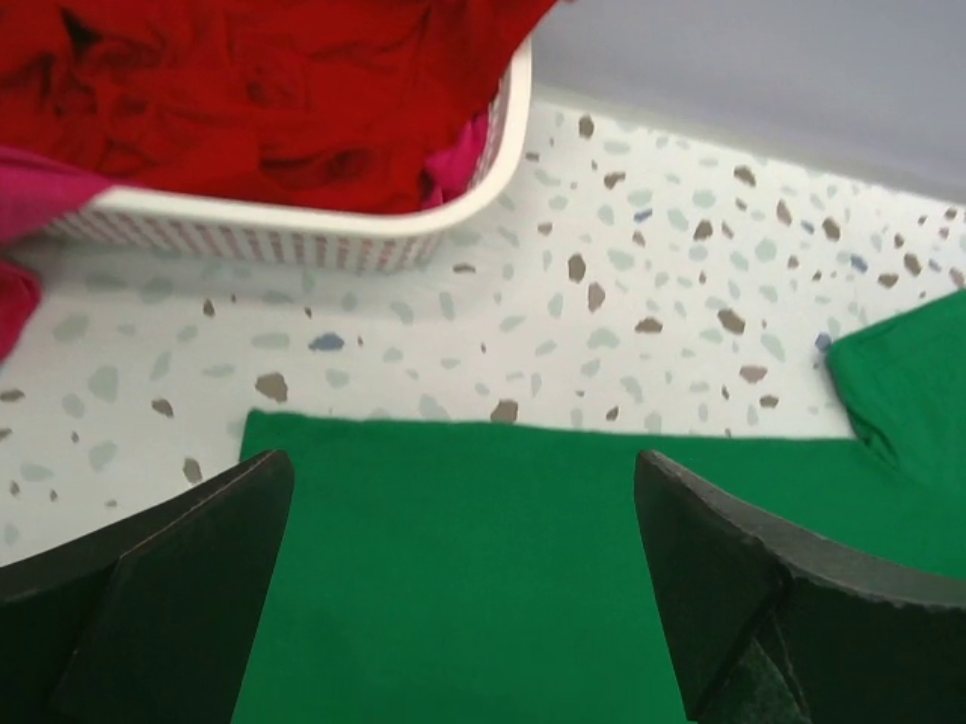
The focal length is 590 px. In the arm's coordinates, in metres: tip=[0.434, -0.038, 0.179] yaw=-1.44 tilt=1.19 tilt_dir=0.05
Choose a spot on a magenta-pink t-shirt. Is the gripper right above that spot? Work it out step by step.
Magenta-pink t-shirt: pixel (30, 181)
Going straight down, the gripper lands at: (411, 521)
Error right in the image ≈ -0.169 m
Error up in the image ≈ 0.126 m
Image right, in the arm's axes = (cos(yaw), sin(yaw)) = (cos(-1.44), sin(-1.44)) = (0.130, -0.991)
Image up, in the arm's axes = (-sin(yaw), cos(yaw)) = (0.991, 0.130)
Move = error right * image right + error up * image up = -0.169 * (0.130, -0.991) + 0.126 * (0.991, 0.130) = (0.103, 0.184) m
Target = tip + move = (0.434, -0.038) + (0.103, 0.184) = (0.537, 0.146) m
Length of the move = sqrt(0.103^2 + 0.184^2) = 0.211 m
Lined up (within 0.02 m)? 0.211 >= 0.02, so no
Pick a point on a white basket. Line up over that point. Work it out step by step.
White basket: pixel (304, 234)
Going straight down, the gripper lands at: (411, 521)
Error right in the image ≈ -0.062 m
Error up in the image ≈ 0.131 m
Image right, in the arm's axes = (cos(yaw), sin(yaw)) = (cos(-1.44), sin(-1.44)) = (0.130, -0.991)
Image up, in the arm's axes = (-sin(yaw), cos(yaw)) = (0.991, 0.130)
Move = error right * image right + error up * image up = -0.062 * (0.130, -0.991) + 0.131 * (0.991, 0.130) = (0.122, 0.078) m
Target = tip + move = (0.434, -0.038) + (0.122, 0.078) = (0.556, 0.040) m
Length of the move = sqrt(0.122^2 + 0.078^2) = 0.145 m
Lined up before the move (within 0.02 m)? 0.145 >= 0.02, so no
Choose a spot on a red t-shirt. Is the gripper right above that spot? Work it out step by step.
Red t-shirt: pixel (272, 91)
Going straight down, the gripper lands at: (411, 521)
Error right in the image ≈ -0.089 m
Error up in the image ≈ 0.225 m
Image right, in the arm's axes = (cos(yaw), sin(yaw)) = (cos(-1.44), sin(-1.44)) = (0.130, -0.991)
Image up, in the arm's axes = (-sin(yaw), cos(yaw)) = (0.991, 0.130)
Move = error right * image right + error up * image up = -0.089 * (0.130, -0.991) + 0.225 * (0.991, 0.130) = (0.211, 0.117) m
Target = tip + move = (0.434, -0.038) + (0.211, 0.117) = (0.645, 0.079) m
Length of the move = sqrt(0.211^2 + 0.117^2) = 0.241 m
Lined up (within 0.02 m)? 0.241 >= 0.02, so no
